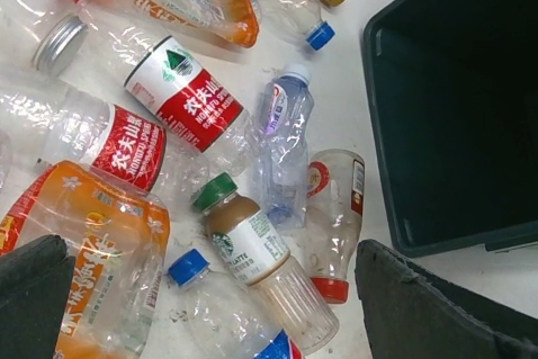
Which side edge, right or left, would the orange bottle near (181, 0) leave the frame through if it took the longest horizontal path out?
right
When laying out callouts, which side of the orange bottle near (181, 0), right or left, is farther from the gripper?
left
